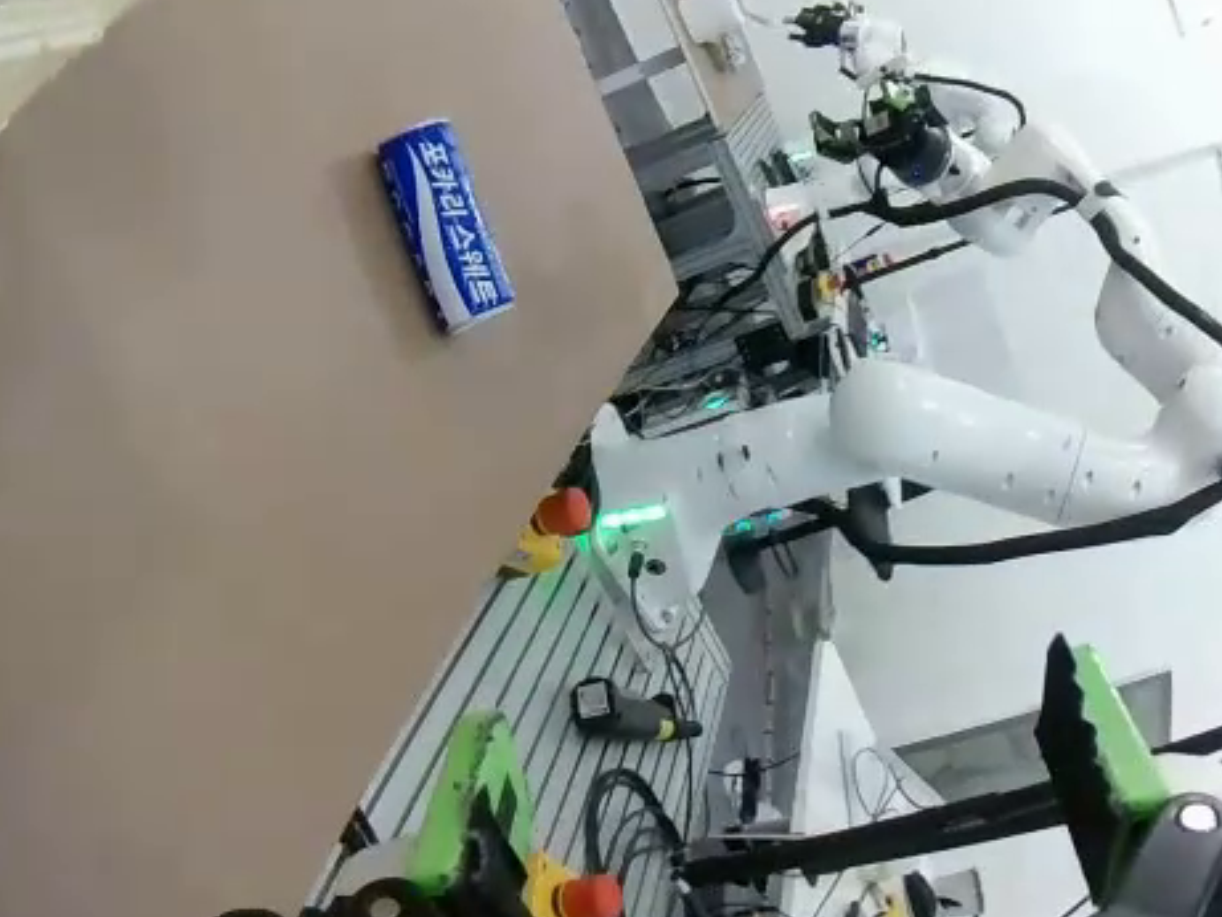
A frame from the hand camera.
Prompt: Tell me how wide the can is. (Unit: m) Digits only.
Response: 0.053

